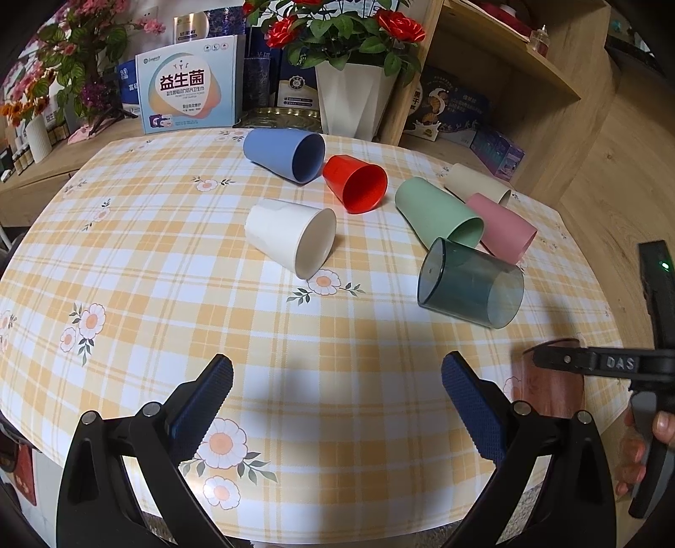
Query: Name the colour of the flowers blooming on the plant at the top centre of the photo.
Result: Red
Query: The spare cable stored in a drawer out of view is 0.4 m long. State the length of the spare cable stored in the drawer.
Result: 0.4 m
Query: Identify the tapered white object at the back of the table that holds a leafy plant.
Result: It is a flower pot.
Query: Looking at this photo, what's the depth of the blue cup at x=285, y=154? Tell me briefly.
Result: Looks like 28.5 cm.
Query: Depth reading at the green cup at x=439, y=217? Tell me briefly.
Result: About 25.0 cm.
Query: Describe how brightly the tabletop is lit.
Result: The tabletop is brightly lit, with soft shadows near the front.
